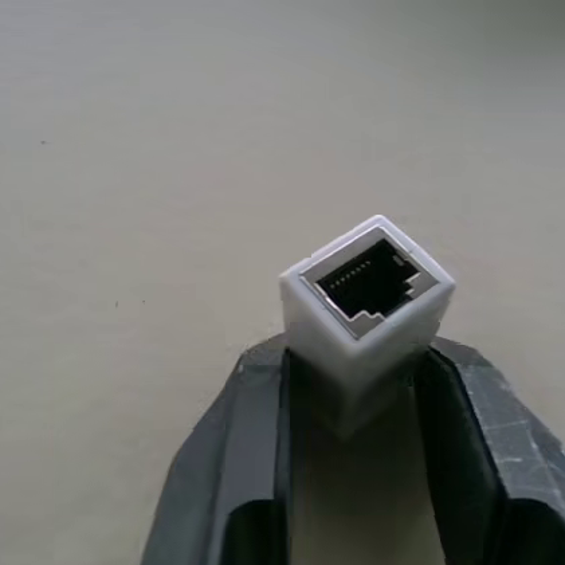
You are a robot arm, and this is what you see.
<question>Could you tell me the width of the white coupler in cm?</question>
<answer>2.4</answer>
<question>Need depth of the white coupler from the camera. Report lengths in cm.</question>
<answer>8.2</answer>
